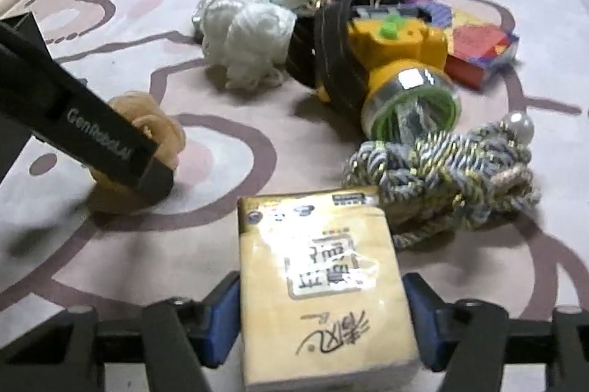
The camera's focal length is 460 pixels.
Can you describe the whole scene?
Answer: Several small items lie on a pale cloth with a brown and pink pattern, including a yellow pack with dark writing, a bundle of grey braided cord, a white bundle and a yellow toy-like object. A colourful box sits at the back, and a black part with white lettering reaches in from the left near a peach-coloured bundle.
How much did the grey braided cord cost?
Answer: Can't tell from the photo.
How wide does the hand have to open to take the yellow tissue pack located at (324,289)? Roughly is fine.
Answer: 45 millimetres
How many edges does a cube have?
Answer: A cube has 12 edges.
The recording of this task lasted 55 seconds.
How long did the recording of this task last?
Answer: The recording lasted 55 seconds.
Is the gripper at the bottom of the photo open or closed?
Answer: Its jaws are held apart, with one on each side of the pack between them.
